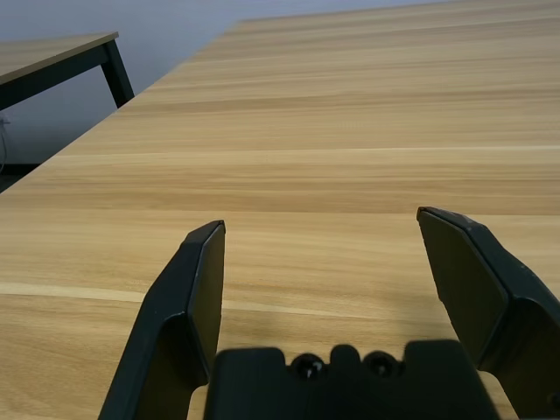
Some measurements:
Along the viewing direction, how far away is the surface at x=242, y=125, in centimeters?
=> Roughly 34.4 centimeters
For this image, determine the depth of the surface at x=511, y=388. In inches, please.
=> Roughly 3.1 inches
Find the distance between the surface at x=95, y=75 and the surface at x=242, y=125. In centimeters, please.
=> Roughly 126.5 centimeters
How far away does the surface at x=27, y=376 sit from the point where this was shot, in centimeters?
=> Roughly 14.9 centimeters
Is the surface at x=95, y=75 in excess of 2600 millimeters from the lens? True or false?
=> False
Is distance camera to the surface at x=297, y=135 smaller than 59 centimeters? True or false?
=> True
